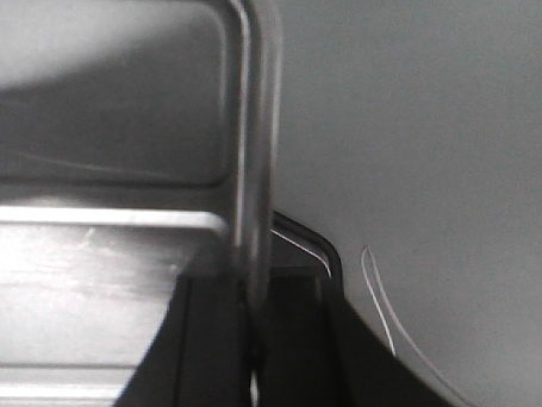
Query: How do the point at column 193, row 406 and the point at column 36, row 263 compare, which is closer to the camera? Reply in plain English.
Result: Looks like the point at column 193, row 406.
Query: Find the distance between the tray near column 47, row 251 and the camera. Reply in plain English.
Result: Approximately 0.135 m.
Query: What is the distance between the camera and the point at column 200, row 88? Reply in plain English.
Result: It's about 0.119 m away.
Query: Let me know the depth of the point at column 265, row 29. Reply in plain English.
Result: Close to 0.111 m.
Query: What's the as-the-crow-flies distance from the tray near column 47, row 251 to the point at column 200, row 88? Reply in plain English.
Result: Looks like 0.053 m.
